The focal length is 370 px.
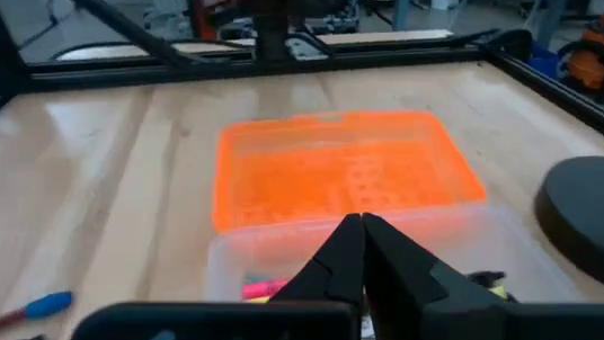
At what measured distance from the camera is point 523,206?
1.020 ft

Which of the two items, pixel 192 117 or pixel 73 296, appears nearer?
pixel 73 296

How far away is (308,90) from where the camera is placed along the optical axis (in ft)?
1.67

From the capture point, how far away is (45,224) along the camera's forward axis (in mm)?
312

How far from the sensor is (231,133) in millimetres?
380

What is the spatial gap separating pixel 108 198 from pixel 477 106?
0.44 metres

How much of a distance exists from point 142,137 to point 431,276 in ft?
1.34

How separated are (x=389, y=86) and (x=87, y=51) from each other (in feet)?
1.60

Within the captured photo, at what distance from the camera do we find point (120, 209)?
1.060 feet

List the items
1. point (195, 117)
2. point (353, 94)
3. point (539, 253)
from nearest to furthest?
point (539, 253) → point (195, 117) → point (353, 94)

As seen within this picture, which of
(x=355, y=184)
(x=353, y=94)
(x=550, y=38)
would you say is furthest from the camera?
(x=550, y=38)

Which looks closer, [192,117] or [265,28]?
[192,117]

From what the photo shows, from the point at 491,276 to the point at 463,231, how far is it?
0.163 feet

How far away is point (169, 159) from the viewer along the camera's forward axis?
384mm

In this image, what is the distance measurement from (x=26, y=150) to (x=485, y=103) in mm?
544

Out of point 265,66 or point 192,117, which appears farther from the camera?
point 265,66

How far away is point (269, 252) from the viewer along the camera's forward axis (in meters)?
0.27

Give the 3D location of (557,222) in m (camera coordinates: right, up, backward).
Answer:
(0.199, -0.041, -0.270)

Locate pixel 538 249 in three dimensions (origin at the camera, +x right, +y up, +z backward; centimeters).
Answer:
(17.5, -5.9, -25.9)

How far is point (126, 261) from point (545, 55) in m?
2.80

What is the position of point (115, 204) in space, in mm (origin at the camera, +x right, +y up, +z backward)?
(-163, -30, -330)

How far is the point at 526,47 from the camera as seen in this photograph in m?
0.59

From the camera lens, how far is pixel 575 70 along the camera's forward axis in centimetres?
222.7
